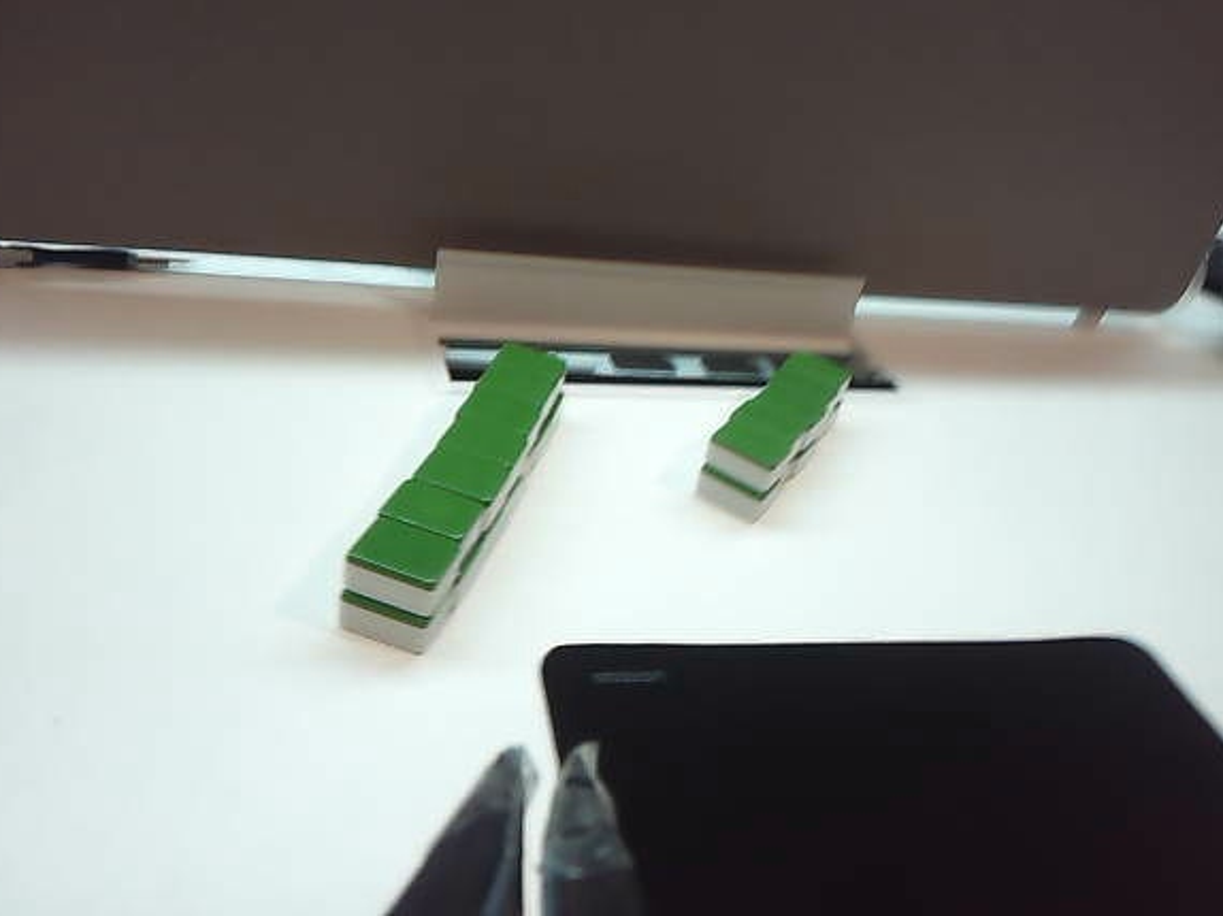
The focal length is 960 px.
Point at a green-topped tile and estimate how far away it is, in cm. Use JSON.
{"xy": [425, 505], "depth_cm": 47.4}
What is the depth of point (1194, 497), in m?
0.746
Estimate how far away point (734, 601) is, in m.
0.531
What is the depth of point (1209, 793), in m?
0.479
